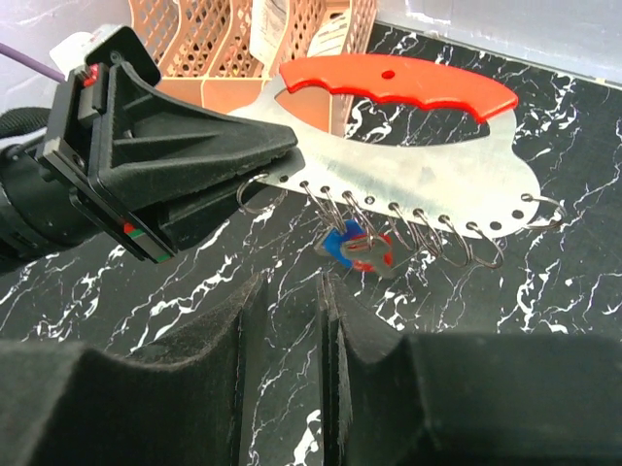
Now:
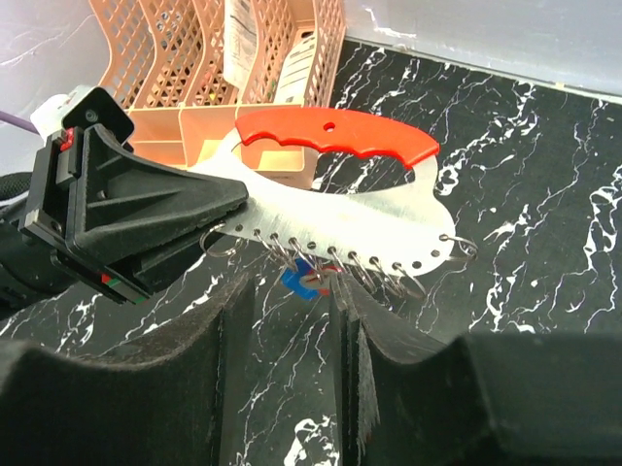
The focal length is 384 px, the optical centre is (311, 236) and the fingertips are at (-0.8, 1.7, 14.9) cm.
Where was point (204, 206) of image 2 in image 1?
[247, 150]
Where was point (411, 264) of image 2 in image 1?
[489, 225]
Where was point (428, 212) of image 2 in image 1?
[507, 169]
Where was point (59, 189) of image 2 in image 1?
[81, 127]
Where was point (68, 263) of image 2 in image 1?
[89, 205]
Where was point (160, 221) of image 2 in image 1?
[197, 163]
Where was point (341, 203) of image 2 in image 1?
[404, 156]
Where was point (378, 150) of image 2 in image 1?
[446, 102]
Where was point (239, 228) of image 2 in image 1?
[284, 179]
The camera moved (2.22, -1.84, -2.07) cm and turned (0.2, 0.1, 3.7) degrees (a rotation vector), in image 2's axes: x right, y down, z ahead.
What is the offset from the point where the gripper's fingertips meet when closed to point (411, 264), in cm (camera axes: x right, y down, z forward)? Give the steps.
Same point in image 1: (489, 225)
Lens distortion: small
Corrected for the turn = (489, 225) rotated by (-0.2, -0.1, -3.7) degrees = (487, 215)
Shift in x = 487 - 411 = 76 px
Pixels from centre = 487 - 311 = 176 px
Depth = (focal length · move right - pixels from centre · move ahead) / shift = (384 · 2.22 - 176 · (-2.07)) / 76 = (852.48 - (-364.32)) / 76 = 1216.8 / 76 = 16.0 cm
Right of the camera = (x - centre x) · depth / focal length = (411 - 311) · 16.0 / 384 = 4.2 cm
Down from the camera = (y - centre y) · depth / focal length = (264 - 236) · 16.0 / 384 = 1.2 cm
From the fingertips = (right, down, depth) - fingertips = (4.2, 1.2, 16.0) - (-0.8, 1.7, 14.9) = (5.0, -0.5, 1.1) cm
Between the fingers? no
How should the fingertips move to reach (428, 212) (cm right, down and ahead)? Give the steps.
Same point in image 1: (507, 169)
Lens distortion: small
Corrected for the turn = (507, 169) rotated by (-0.2, -0.1, -3.7) degrees = (501, 158)
Shift in x = 501 - 428 = 73 px
Pixels from centre = 501 - 311 = 190 px
Depth = (focal length · move right - pixels from centre · move ahead) / shift = (384 · 2.22 - 190 · (-2.07)) / 73 = (852.48 - (-393.3)) / 73 = 1245.78 / 73 = 17.1 cm
Right of the camera = (x - centre x) · depth / focal length = (428 - 311) · 17.1 / 384 = 5.2 cm
Down from the camera = (y - centre y) · depth / focal length = (212 - 236) · 17.1 / 384 = -1.1 cm
From the fingertips = (right, down, depth) - fingertips = (5.2, -1.1, 17.1) - (-0.8, 1.7, 14.9) = (6.0, -2.8, 2.2) cm
Between the fingers? no
